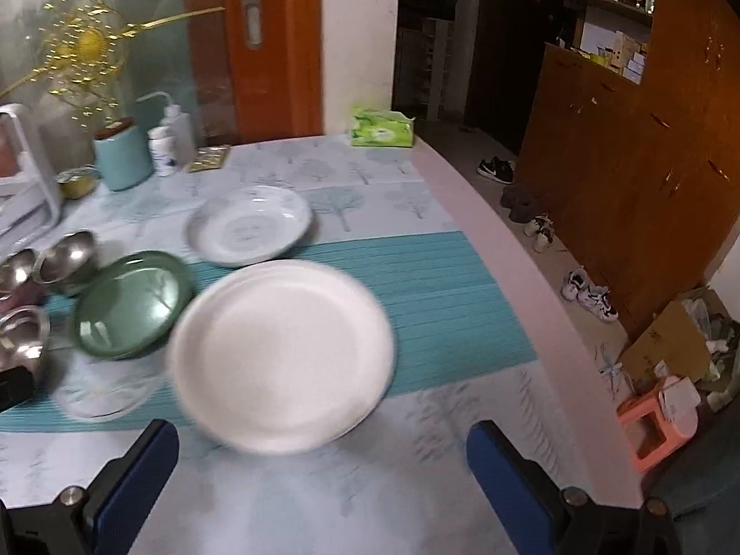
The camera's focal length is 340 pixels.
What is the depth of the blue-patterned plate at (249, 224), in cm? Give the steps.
Physical size ≈ 18.0 cm
Edge pixels: (186, 242), (312, 209)
Size in the image = √((312 − 186)² + (242 − 209)²) = 130 px
Depth = focal length × physical size ÷ size in the image = 340 × 18.0 ÷ 130 = 47.1 cm
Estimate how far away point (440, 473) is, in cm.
27.0
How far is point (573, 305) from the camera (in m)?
1.336
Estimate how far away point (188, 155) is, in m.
0.621
